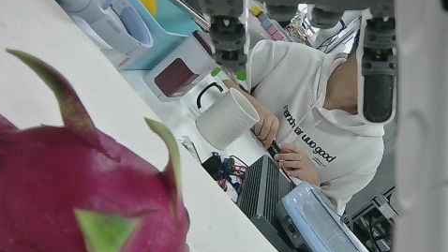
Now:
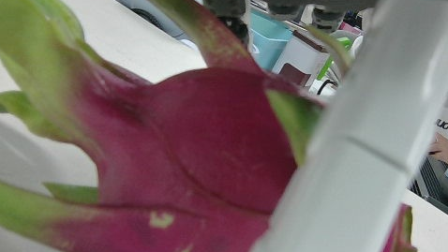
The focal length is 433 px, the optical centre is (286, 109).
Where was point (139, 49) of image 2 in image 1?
[25, 25]
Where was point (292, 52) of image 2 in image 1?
[187, 50]
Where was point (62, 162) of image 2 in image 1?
out of view
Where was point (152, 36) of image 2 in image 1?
[44, 9]
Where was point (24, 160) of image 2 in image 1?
out of view
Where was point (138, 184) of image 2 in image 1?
out of view
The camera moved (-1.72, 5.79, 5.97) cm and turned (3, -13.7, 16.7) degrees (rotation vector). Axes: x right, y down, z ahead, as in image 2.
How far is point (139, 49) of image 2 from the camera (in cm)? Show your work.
Same point in image 1: (25, 25)
Lens distortion: small
Corrected for the turn = (25, 25) rotated by (-3, 13.7, -16.7) degrees = (142, 111)
Parallax in y = 111 - 49 = 62 px
Pixels from centre = 111 - 109 = 2 px
Depth = (focal length * move down - pixels from centre * move ahead) / parallax = (433 * 5.79 - 2 * 5.97) / 62 = (2507.07 - 11.94) / 62 = 2495.13 / 62 = 40.2 cm
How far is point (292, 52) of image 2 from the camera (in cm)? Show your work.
Same point in image 1: (187, 50)
Lens distortion: small
Corrected for the turn = (187, 50) rotated by (-3, 13.7, -16.7) degrees = (282, 89)
Parallax in y = 89 - 52 = 37 px
Pixels from centre = 89 - 109 = -20 px
Depth = (focal length * move down - pixels from centre * move ahead) / parallax = (433 * 5.79 - (-20) * 5.97) / 37 = (2507.07 - (-119.4)) / 37 = 2626.47 / 37 = 71.0 cm
